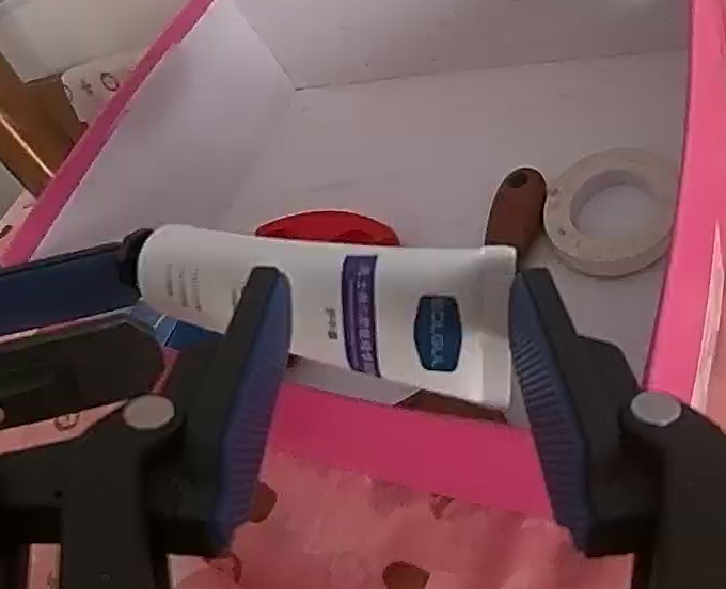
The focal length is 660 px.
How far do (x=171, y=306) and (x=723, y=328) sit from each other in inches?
7.37

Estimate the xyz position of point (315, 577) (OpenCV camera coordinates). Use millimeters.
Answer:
(-19, 115, 246)

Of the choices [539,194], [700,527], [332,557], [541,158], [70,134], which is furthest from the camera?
[70,134]

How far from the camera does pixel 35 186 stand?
0.57 metres

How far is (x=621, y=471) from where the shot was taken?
0.250ft

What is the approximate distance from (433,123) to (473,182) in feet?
0.20

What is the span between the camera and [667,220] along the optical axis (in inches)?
9.68

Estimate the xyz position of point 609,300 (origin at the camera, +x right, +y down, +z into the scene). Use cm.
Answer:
(9.6, 0.5, 24.7)

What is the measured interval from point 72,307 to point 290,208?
0.21 metres

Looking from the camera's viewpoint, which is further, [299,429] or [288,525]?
[288,525]

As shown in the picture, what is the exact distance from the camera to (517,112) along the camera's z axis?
0.33m

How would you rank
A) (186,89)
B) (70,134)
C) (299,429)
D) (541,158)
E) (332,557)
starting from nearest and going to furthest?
(299,429) < (332,557) < (541,158) < (186,89) < (70,134)

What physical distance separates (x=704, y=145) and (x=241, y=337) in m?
0.14

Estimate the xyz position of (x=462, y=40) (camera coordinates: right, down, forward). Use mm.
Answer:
(56, -142, 347)

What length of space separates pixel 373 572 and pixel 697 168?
0.596 ft

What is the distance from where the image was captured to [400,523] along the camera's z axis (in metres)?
0.24

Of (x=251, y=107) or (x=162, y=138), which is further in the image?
(x=251, y=107)

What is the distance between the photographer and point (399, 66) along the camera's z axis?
387 mm

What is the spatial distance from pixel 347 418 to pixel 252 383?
79 millimetres

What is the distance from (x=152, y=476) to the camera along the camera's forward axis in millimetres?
79

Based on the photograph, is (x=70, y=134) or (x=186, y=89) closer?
(x=186, y=89)

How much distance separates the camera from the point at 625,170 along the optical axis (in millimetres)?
263

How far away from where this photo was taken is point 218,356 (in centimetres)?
9.7
